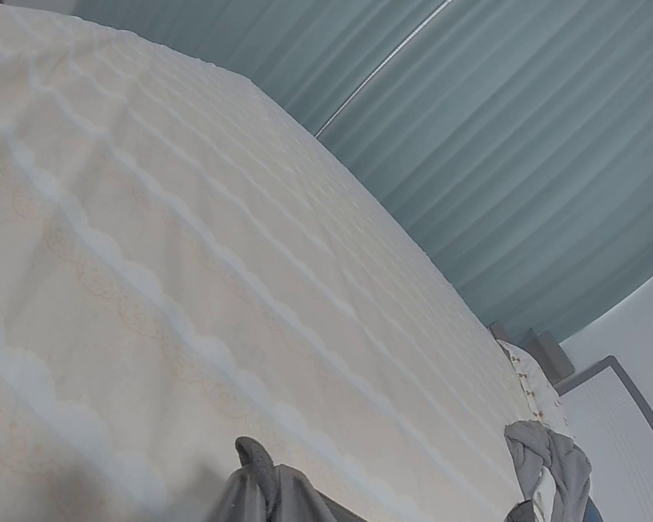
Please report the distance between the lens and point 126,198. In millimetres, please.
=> In camera coordinates, point 126,198 has a depth of 177 millimetres.
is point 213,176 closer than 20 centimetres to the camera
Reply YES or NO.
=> NO.
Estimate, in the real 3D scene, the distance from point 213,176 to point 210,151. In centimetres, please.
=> The straight-line distance between point 213,176 and point 210,151 is 5.7 centimetres.
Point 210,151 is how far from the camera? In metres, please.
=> From the viewpoint of this photo, point 210,151 is 0.326 metres away.
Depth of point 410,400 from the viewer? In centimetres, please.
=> The depth of point 410,400 is 28.9 centimetres.
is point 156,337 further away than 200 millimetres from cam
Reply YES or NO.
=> NO.
